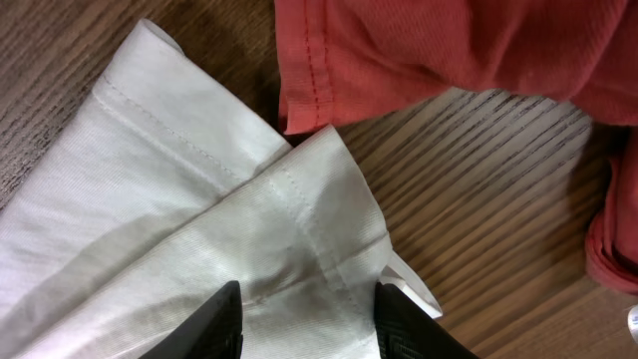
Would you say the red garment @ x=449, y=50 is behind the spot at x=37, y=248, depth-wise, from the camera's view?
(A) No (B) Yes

A

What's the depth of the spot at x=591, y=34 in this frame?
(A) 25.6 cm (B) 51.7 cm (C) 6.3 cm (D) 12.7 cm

C

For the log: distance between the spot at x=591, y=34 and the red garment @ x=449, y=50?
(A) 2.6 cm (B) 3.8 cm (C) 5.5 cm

A

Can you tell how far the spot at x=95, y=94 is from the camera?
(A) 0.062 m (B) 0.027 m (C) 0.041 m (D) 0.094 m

D

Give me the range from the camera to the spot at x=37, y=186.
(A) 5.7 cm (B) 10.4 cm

B

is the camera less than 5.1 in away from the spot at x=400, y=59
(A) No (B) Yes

B

